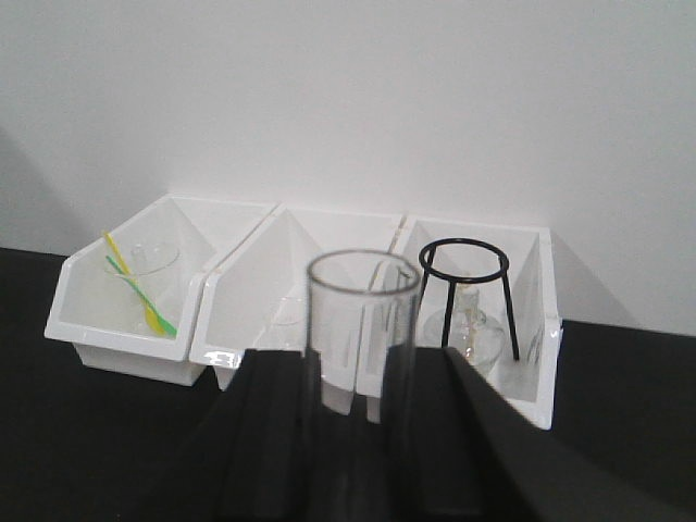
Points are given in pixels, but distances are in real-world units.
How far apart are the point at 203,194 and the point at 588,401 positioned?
19.46 inches

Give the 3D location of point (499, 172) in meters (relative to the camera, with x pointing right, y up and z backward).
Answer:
(0.162, 0.074, -0.571)

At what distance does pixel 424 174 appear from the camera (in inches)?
23.41

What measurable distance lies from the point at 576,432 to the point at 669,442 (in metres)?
0.07

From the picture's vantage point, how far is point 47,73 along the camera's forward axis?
66.9 centimetres

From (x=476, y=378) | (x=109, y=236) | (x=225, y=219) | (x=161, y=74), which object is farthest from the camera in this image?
(x=225, y=219)

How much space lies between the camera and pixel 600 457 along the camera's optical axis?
44.9 cm

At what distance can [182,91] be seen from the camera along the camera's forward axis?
63.0 centimetres

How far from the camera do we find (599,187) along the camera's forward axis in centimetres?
55.1

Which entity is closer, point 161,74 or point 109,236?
point 109,236

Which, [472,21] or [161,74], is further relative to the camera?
[161,74]

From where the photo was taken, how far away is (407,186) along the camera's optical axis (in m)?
0.61

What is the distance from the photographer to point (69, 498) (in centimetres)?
42.5

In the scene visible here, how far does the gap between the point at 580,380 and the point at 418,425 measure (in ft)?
1.66

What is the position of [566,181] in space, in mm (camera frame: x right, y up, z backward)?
(226, 63, -557)

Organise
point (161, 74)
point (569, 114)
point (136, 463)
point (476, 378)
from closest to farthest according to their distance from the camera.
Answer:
point (476, 378) < point (136, 463) < point (569, 114) < point (161, 74)

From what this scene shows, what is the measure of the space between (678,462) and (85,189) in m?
0.74

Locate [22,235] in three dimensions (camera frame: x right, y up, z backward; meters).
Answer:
(-0.483, 0.010, -0.803)

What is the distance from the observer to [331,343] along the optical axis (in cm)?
10.3

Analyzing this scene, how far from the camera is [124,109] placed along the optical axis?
2.171 feet

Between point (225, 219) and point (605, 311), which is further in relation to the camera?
point (225, 219)

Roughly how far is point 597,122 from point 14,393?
63.2 centimetres

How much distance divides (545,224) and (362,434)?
532 mm
